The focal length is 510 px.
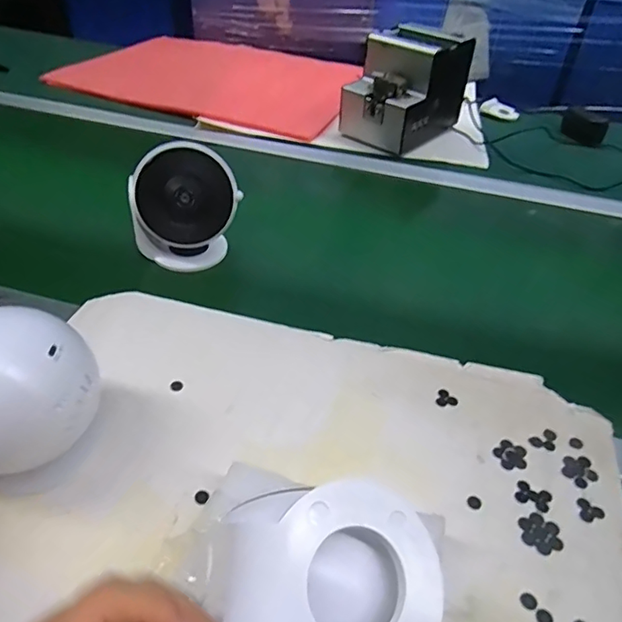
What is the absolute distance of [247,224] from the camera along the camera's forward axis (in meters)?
1.237

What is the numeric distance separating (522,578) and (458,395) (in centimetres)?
15.2

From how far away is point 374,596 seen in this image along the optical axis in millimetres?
232

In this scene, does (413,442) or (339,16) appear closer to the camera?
(413,442)

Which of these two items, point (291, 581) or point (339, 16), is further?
point (339, 16)

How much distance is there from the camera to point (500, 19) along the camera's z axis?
1.025 meters

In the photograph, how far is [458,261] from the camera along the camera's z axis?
4.031 ft

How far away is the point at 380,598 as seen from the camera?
232 mm

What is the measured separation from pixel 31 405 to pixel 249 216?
3.147 feet

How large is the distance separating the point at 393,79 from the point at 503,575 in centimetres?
68.9

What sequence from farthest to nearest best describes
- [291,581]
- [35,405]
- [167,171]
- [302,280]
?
1. [302,280]
2. [167,171]
3. [35,405]
4. [291,581]

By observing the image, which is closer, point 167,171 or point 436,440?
point 436,440

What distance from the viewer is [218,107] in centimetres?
93.5

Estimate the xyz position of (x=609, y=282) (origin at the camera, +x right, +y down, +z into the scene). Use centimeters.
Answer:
(67.5, -6.6, 116.4)

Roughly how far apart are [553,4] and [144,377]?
103.8 cm

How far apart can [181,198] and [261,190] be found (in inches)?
27.58

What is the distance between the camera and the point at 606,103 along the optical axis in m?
1.089

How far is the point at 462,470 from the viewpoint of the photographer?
39.9cm

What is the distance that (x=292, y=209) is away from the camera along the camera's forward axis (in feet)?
4.055

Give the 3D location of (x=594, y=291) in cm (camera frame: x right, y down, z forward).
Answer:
(65.0, -4.5, 117.9)

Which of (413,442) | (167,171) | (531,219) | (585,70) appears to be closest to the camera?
(413,442)

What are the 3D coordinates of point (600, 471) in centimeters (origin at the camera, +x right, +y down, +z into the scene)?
(22.7, 12.6, 40.2)

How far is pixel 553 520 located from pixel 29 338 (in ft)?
1.245
